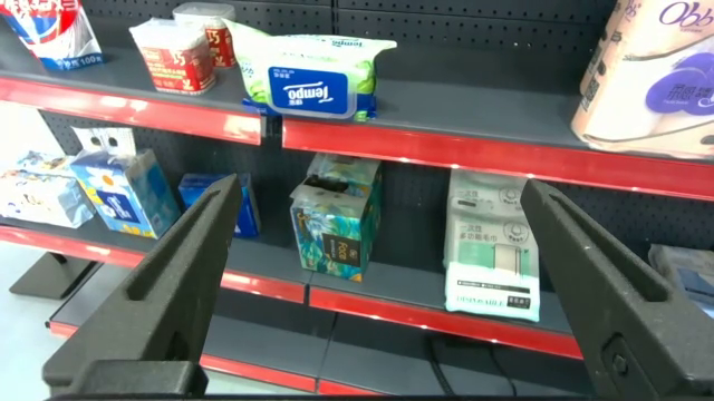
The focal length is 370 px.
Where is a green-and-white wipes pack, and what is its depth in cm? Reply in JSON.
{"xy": [308, 71], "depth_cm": 42.3}
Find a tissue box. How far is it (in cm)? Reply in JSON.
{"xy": [123, 179], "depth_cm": 70.5}
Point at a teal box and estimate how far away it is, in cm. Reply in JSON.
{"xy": [336, 209], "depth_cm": 63.9}
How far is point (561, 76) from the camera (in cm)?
57.8
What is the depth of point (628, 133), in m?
0.41
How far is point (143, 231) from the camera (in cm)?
79.0
